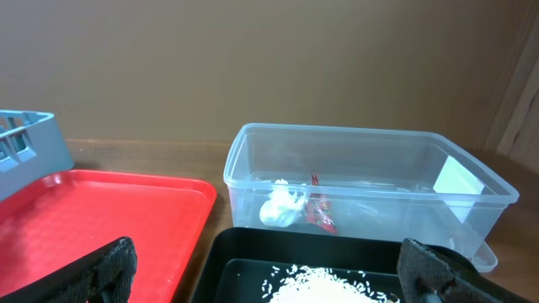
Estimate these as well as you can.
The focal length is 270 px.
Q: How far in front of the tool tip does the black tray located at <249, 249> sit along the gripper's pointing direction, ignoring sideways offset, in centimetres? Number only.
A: 17.1
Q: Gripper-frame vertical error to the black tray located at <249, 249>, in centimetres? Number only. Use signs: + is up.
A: -16.7
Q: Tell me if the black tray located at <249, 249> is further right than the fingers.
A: no
